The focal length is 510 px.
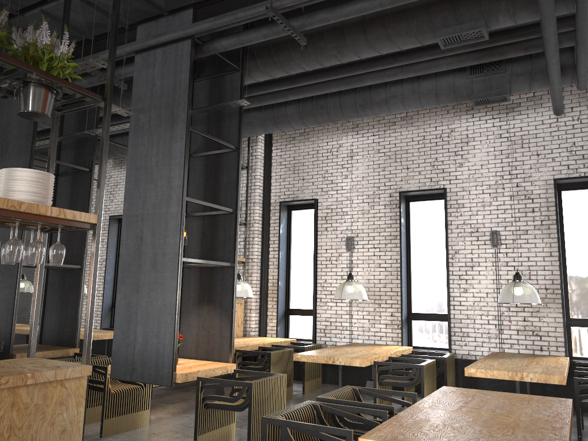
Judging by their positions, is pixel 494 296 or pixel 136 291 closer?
pixel 136 291

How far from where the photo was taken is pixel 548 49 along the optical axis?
18.5ft

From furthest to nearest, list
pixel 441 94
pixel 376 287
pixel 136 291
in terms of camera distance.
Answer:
pixel 376 287, pixel 441 94, pixel 136 291

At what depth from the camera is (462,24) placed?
5.27 meters

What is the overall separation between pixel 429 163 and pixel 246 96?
131 inches

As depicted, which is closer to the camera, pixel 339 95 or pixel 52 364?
pixel 52 364

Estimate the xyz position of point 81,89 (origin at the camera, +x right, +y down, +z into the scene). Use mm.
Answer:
(-1457, -827, 3487)

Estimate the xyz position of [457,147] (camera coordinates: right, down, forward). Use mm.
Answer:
(2745, -1055, 8556)

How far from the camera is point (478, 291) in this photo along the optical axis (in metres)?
8.03

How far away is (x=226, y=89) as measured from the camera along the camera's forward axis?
6410 mm

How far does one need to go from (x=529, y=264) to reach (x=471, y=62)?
10.7 feet

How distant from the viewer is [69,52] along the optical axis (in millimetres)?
3540

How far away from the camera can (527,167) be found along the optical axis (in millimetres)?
7967

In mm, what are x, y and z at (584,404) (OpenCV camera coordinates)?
(3075, 2056, 5383)

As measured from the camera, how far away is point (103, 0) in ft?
17.4

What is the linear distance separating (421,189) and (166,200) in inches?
192

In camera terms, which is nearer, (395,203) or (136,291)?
(136,291)

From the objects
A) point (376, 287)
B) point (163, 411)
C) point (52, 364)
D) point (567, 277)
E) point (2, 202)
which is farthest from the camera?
point (376, 287)

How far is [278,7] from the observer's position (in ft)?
15.7

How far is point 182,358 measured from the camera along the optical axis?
20.0 feet

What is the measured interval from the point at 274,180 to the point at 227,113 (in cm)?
396

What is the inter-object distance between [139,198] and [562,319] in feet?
20.2

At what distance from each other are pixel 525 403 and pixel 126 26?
5473mm
